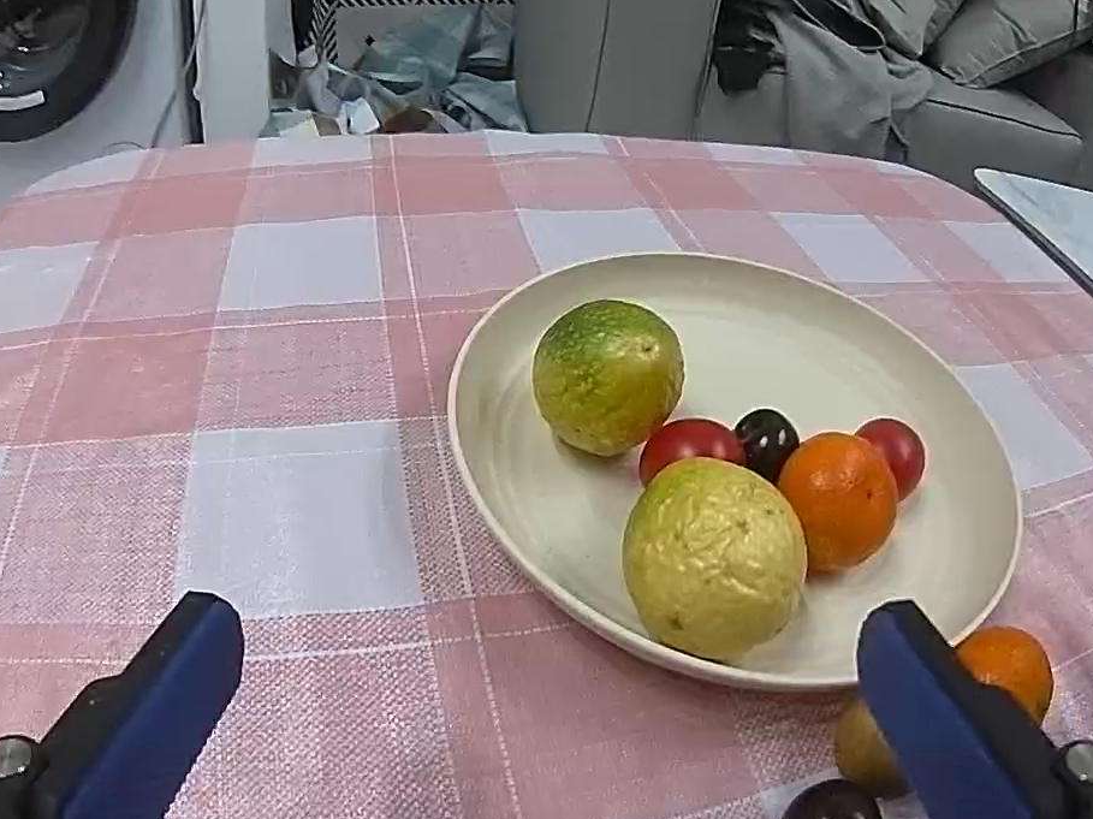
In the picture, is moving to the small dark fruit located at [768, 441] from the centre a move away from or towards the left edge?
away from
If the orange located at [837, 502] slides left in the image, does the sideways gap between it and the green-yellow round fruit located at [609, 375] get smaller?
yes
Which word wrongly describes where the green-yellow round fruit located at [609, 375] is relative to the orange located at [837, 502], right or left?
right
